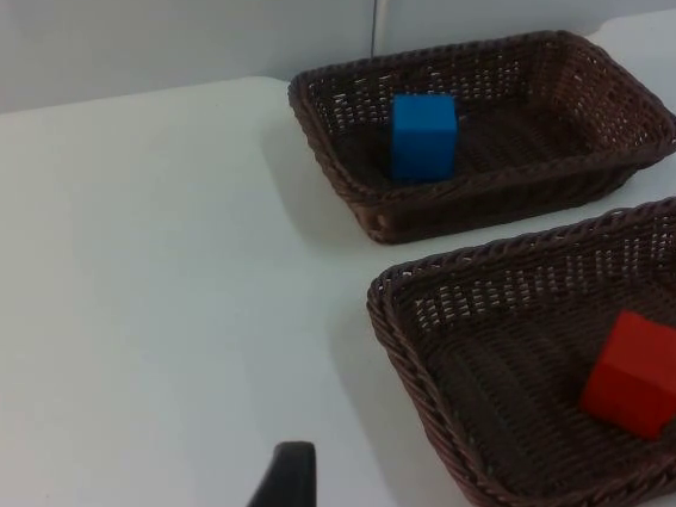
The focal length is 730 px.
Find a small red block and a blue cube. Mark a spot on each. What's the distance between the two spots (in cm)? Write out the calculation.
Small red block: at (633, 390), depth: about 43.2 cm
Blue cube: at (425, 125), depth: about 58.5 cm
Gap in the image plane: about 21.4 cm
Depth gap = 58.5 - 43.2 = 15.3 cm
Distance = sqrt(gap in the image plane^2 + depth gap^2) = sqrt(21.4^2 + 15.3^2) = 26.3 cm
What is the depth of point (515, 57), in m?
0.681
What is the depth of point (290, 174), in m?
0.656
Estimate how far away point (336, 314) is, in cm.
53.9
